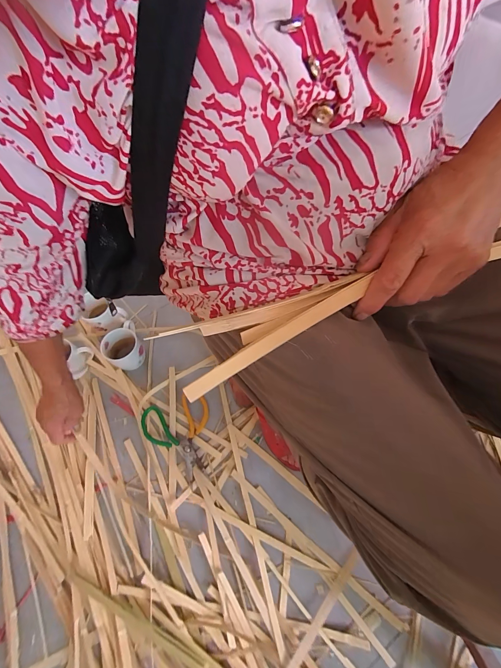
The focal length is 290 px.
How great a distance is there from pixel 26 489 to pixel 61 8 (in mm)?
730

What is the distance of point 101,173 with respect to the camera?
0.202m

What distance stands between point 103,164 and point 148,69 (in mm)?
70

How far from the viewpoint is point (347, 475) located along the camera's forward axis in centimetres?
22.7

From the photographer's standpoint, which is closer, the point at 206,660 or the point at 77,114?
the point at 77,114

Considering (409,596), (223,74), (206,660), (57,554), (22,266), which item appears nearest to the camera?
(223,74)

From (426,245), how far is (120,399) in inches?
25.48

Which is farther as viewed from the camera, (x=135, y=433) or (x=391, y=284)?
(x=135, y=433)

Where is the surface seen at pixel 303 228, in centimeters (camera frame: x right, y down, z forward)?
(4.2, -8.4, 23.7)

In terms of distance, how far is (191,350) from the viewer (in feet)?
2.478

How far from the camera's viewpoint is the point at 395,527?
0.209 metres

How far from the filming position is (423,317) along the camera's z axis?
11.94 inches

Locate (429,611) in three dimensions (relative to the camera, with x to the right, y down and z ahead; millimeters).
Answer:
(135, 209, 219)

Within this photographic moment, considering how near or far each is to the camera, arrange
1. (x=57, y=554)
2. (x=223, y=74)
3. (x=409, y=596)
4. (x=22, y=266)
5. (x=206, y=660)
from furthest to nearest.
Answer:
1. (x=57, y=554)
2. (x=206, y=660)
3. (x=22, y=266)
4. (x=409, y=596)
5. (x=223, y=74)

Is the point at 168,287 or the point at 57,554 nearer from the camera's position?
the point at 168,287

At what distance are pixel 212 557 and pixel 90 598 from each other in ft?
0.716

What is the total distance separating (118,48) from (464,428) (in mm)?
337

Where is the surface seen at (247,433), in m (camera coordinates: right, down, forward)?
(-0.007, 0.216, 0.630)

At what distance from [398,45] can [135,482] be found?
70.2cm

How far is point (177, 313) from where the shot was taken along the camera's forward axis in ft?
2.510

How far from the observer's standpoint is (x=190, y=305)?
0.299 m

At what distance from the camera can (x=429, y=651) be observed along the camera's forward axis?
0.471m

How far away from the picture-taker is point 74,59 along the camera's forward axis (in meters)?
0.155
